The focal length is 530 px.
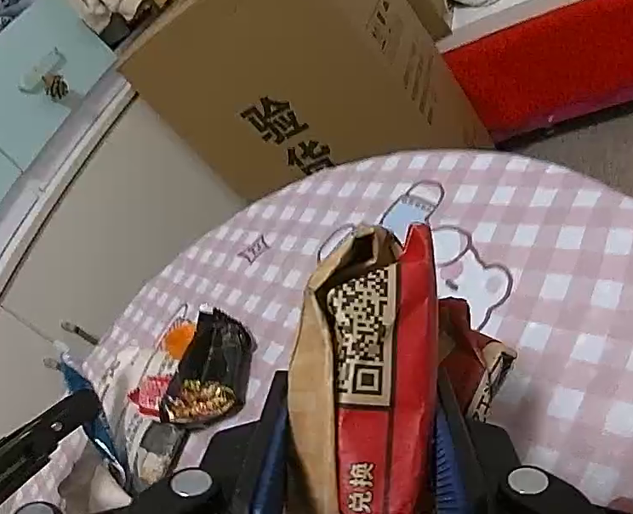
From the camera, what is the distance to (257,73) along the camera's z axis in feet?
2.861

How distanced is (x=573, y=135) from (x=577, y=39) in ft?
0.974

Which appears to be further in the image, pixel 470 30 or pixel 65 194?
pixel 470 30

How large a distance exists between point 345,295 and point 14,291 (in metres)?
0.805

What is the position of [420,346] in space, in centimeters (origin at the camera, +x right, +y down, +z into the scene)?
(2.0, 1.7, 9.7)

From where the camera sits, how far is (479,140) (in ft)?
3.803

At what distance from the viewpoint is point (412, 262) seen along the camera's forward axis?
102 mm

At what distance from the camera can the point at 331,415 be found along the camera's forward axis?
0.095 meters

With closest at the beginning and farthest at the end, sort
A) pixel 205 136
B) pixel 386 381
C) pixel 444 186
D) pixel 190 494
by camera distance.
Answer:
pixel 190 494
pixel 386 381
pixel 444 186
pixel 205 136

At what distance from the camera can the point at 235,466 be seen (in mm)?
87

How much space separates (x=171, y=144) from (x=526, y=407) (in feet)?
3.252

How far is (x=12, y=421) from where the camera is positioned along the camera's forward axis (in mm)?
688

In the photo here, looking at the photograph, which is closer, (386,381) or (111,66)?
(386,381)

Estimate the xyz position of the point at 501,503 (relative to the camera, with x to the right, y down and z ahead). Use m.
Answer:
(0.029, 0.039, 0.073)

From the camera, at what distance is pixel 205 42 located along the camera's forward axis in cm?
83.6

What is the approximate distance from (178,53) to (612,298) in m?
0.866

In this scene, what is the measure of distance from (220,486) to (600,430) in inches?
5.43

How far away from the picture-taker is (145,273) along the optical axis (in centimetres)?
94.7

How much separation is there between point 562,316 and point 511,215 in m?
0.067

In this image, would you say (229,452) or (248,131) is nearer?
(229,452)

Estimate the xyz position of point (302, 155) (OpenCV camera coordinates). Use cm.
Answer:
(-2.8, -19.7, 101.1)

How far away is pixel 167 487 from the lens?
78 millimetres

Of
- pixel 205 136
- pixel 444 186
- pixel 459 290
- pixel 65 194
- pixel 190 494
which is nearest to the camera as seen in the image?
pixel 190 494
